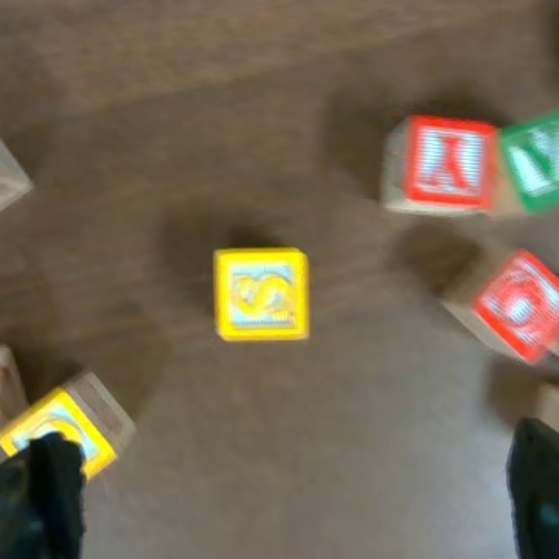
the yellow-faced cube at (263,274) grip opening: 3.1 cm
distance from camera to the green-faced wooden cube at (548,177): 18.0 cm
